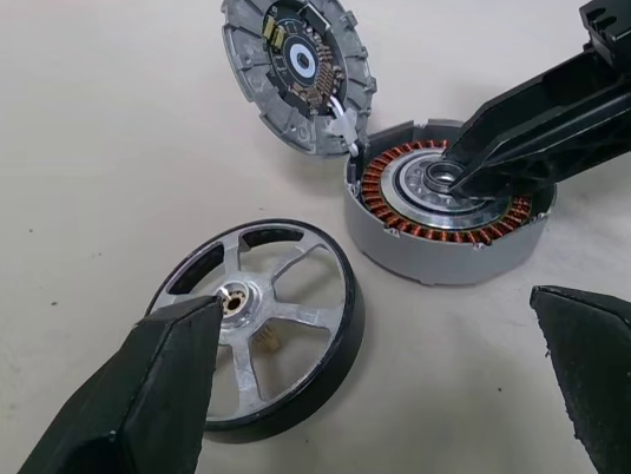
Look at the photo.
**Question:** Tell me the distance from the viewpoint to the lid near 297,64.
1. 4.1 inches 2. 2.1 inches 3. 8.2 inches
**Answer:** 3.

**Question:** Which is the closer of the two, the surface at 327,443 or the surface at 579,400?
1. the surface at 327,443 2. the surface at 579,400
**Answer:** 2.

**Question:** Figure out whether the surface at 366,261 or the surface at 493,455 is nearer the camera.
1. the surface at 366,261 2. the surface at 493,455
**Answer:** 2.

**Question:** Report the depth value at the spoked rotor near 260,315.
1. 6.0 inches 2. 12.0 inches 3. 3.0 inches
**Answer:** 1.

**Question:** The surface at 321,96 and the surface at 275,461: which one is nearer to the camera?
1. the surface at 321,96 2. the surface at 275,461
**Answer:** 2.

